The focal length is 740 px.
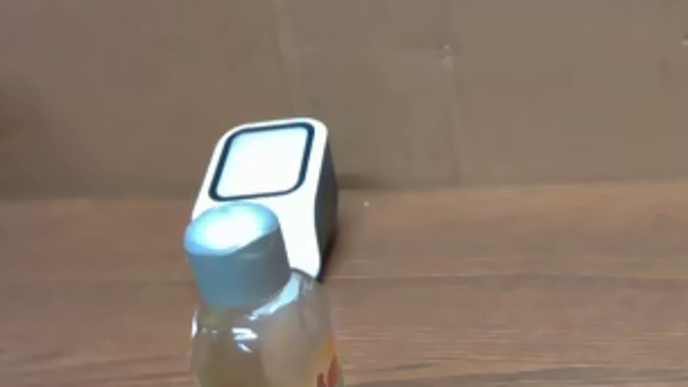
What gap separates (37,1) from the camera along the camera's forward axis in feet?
2.420

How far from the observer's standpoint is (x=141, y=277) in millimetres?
604

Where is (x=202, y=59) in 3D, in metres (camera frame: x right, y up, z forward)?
(-0.124, 0.121, 0.697)

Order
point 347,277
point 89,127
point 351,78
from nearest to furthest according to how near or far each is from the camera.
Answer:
point 347,277 < point 351,78 < point 89,127

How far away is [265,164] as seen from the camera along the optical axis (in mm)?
559

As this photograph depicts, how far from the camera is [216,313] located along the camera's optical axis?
0.816 feet

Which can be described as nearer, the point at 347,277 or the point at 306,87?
the point at 347,277

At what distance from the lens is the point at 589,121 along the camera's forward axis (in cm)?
58.4

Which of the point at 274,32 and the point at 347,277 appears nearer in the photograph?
the point at 347,277

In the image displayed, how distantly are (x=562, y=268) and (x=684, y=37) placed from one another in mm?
209

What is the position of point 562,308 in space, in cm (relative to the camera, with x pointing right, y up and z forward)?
(13.6, -7.2, 44.0)

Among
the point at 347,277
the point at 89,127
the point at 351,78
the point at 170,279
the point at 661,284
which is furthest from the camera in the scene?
the point at 89,127

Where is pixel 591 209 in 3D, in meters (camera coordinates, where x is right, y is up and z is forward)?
(0.195, -0.012, 0.555)

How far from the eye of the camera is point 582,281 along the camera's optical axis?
463mm

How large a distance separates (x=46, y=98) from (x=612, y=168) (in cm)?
55.3

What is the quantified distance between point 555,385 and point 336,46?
1.210 feet

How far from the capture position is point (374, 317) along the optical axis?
47.8 centimetres

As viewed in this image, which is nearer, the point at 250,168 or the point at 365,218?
the point at 250,168

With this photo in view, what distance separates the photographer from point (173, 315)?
0.534 metres

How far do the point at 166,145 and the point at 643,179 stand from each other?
0.453m

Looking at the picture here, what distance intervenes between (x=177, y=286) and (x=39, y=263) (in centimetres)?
16.0

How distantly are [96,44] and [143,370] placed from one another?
1.217 feet

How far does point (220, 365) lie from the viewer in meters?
0.249
